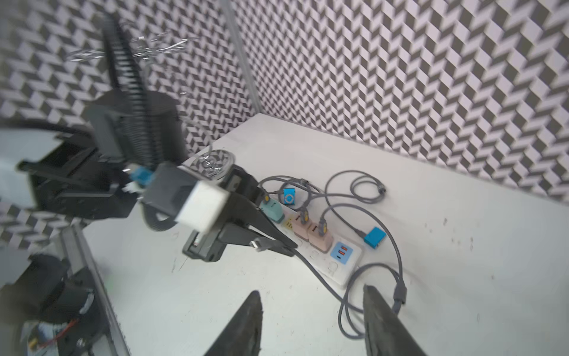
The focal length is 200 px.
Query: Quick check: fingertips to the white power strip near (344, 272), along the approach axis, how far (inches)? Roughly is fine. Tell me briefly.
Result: 8 inches ahead.
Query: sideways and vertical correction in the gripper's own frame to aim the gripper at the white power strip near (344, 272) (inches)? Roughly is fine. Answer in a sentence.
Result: It's 3 inches right and 8 inches down in the gripper's frame.
